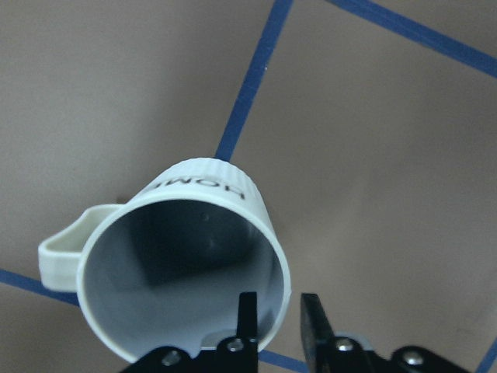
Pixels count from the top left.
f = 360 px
Work out how much the end effector should move sideways and vertically to point at the cup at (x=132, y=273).
a) 7.4 cm to the right and 1.0 cm up
b) 7.4 cm to the left and 1.0 cm up
b) 7.4 cm to the left and 1.0 cm up

What is the forward (approach-axis) distance from the jaw tips to the cup?
a) 2.7 cm
b) 4.9 cm
c) 8.9 cm
d) 16.1 cm
a) 2.7 cm

